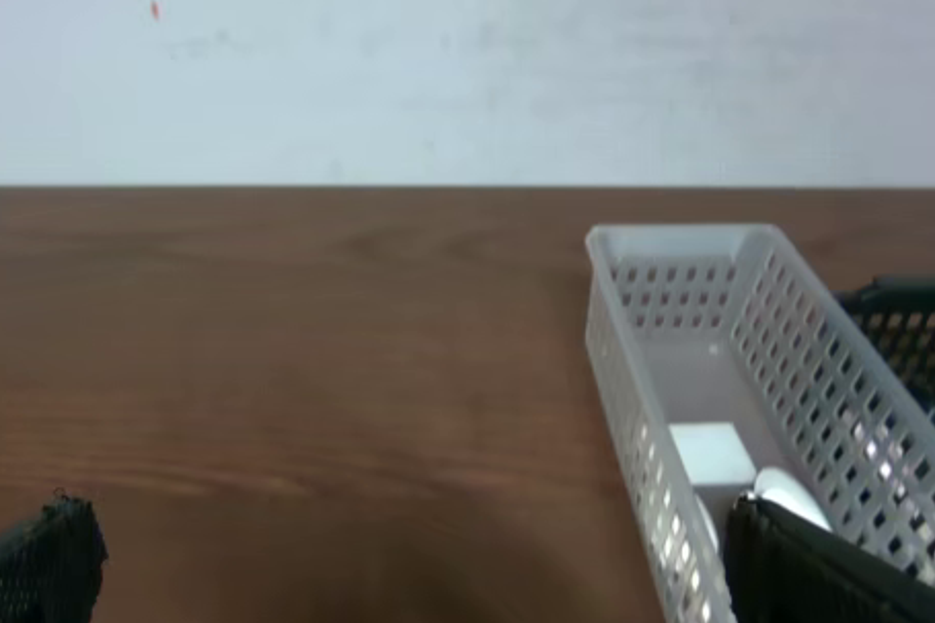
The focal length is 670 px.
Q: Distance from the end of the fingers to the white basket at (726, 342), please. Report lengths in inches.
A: 17.4
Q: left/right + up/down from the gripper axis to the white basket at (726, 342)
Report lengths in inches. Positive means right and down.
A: [9.0, 6.5]
